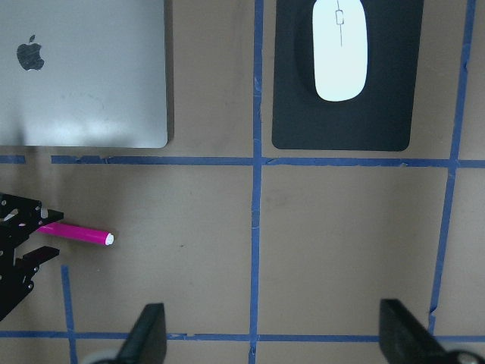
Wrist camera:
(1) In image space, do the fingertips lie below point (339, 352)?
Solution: no
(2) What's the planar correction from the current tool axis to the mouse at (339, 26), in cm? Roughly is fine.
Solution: right 9, up 20
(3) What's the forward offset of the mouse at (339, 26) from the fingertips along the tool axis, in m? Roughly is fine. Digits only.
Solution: 0.24
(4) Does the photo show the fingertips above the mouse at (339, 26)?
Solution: no
